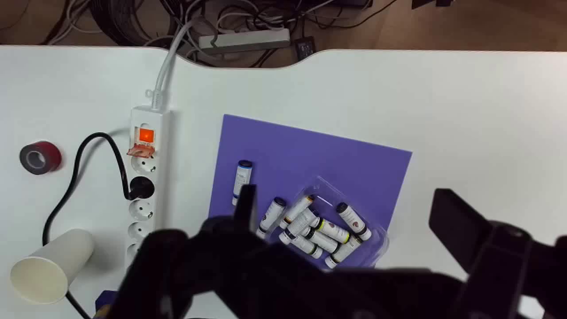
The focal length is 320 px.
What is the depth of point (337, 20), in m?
1.31
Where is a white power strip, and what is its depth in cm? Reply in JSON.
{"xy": [146, 164], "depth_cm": 53.1}
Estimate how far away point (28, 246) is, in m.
0.60
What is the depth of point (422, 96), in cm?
53.0
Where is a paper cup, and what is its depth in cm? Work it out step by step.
Pixel: (44, 273)
Edge pixels: (43, 246), (68, 287)
Size in pixels = √((68 − 43)² + (287 − 246)²) = 48 px
True size ≈ 7.7 cm
Depth = focal length × true size ÷ size in pixels = 320 × 7.7 ÷ 48 = 51.3 cm
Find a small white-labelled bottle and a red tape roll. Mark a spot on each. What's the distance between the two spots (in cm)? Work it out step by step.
Small white-labelled bottle: at (345, 211), depth ≈ 56.2 cm
Red tape roll: at (40, 154), depth ≈ 53.4 cm
Difference across the image ≈ 51.6 cm
Depth difference = 56.2 − 53.4 = 2.8 cm
Straight-line distance = √(difference across the image² + depth difference²) = √(51.6² + 2.8²) = 51.7 cm
